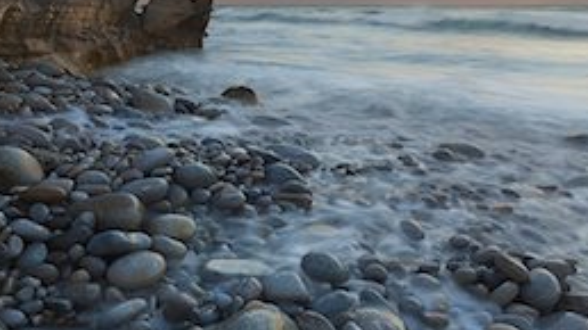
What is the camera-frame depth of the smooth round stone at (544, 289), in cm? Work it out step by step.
Opposite edges: (527, 276), (561, 296)
Real span across the view ≈ 16.4 cm
Span in pixels = √((561 - 527)² + (296 - 276)²) = 39 px
Focal length ≈ 550 px
Distance from the camera = focal length · real span / span in pixels = 550 · 16.4 / 39 = 231.3 cm
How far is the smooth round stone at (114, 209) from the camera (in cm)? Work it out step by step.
Opposite edges: (74, 209), (145, 212)
Real span across the view ≈ 32.5 cm
Span in pixels = √((145 - 74)² + (212 - 209)²) = 71 px
Distance from the camera = focal length · real span / span in pixels = 550 · 32.5 / 71 = 251.8 cm
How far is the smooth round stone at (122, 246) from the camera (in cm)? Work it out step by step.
Opposite edges: (86, 244), (151, 243)
Real span across the view ≈ 27.2 cm
Span in pixels = √((151 - 86)² + (244 - 243)²) = 65 px
Distance from the camera = focal length · real span / span in pixels = 550 · 27.2 / 65 = 230.2 cm
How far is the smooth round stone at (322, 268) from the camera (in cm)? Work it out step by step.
Opposite edges: (300, 262), (349, 272)
Real span across the view ≈ 21.3 cm
Span in pixels = √((349 - 300)² + (272 - 262)²) = 50 px
Distance from the camera = focal length · real span / span in pixels = 550 · 21.3 / 50 = 234.3 cm
